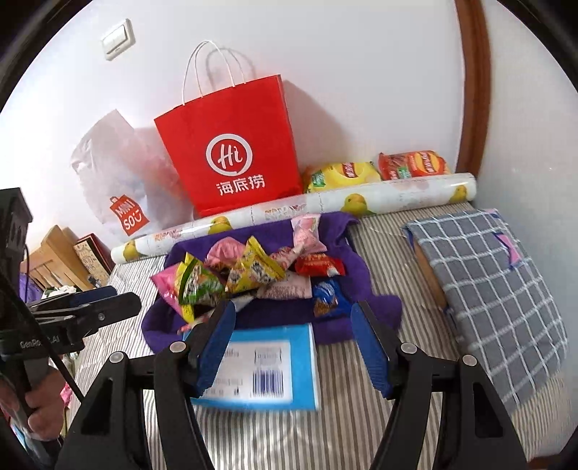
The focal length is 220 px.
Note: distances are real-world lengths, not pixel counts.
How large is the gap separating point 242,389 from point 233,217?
29.1cm

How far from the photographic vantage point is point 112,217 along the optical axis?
396mm

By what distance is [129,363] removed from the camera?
61 millimetres

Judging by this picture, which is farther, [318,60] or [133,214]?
[133,214]

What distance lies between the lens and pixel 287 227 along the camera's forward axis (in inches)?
15.22

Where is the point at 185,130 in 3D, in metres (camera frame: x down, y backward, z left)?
(-0.200, -0.312, 0.188)

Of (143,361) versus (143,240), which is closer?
(143,361)

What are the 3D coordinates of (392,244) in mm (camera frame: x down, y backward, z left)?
(-4, -355, -169)

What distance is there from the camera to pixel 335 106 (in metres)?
0.40

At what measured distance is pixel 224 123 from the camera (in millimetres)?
313

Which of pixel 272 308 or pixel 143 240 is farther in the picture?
pixel 143 240

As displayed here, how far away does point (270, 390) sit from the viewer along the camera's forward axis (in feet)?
0.58

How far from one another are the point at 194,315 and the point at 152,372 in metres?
0.26

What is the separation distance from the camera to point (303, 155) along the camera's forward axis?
48.4 cm

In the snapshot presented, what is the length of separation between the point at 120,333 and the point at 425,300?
0.53 m

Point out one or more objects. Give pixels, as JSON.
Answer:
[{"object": "grey checked cushion", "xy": [499, 289]}]

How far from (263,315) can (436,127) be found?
1.901ft

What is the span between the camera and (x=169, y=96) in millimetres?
342
